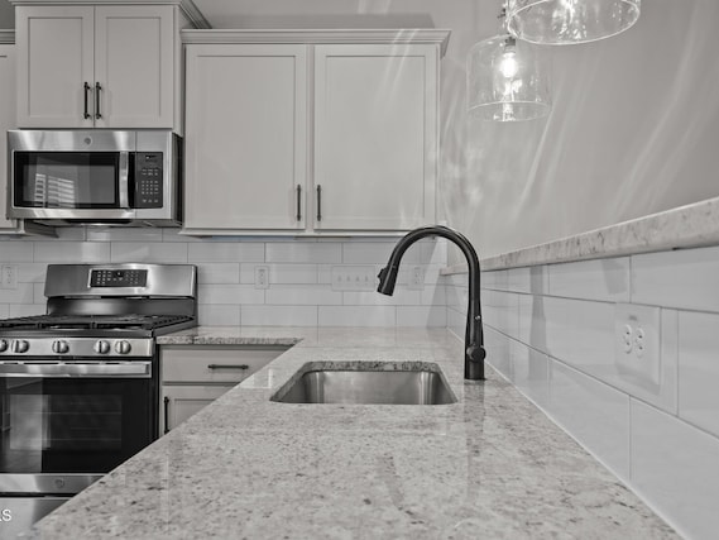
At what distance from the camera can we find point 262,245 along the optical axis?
273cm

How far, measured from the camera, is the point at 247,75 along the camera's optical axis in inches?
95.3

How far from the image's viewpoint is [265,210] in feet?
7.94

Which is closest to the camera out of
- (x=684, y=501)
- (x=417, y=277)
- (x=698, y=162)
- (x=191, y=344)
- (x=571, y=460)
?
(x=684, y=501)

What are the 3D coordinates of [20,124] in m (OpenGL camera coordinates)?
(-1.52, 0.65, -2.41)

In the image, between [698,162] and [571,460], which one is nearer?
[571,460]

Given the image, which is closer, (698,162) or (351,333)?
(698,162)

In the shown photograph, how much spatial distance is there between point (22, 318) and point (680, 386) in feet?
9.15

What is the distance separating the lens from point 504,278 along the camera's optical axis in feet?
3.87

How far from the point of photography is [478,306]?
113cm

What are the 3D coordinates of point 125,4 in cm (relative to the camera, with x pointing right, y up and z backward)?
(-103, 117, -237)

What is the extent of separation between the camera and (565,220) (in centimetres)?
244

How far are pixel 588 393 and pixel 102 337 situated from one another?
6.39ft

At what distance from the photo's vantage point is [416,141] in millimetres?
2382

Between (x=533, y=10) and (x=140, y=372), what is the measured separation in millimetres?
1870

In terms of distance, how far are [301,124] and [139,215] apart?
32.4 inches

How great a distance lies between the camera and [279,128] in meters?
2.42

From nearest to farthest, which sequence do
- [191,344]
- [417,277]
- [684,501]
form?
[684,501], [191,344], [417,277]

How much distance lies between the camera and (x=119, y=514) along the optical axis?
0.50 metres

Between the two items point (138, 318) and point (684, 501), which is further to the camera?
point (138, 318)

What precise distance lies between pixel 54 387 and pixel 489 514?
6.85 feet

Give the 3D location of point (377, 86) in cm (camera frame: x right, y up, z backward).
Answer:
(8, 83, -239)

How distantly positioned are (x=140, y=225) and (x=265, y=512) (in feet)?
7.84
